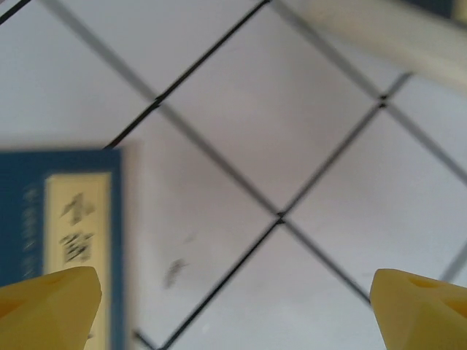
How does the arm need to move the fingertips, in the gripper frame, to reach the pale strip at x=379, y=36? No need to be exact. Say it as you would aloud.
right by nine centimetres; up by seven centimetres; forward by thirteen centimetres
The blue cover at x=22, y=211 on the left side of the tool?
yep
How far does the arm still need to advance before the fingertips are even with the blue cover at x=22, y=211? No need to be exact. Say it as you would aloud.
six centimetres
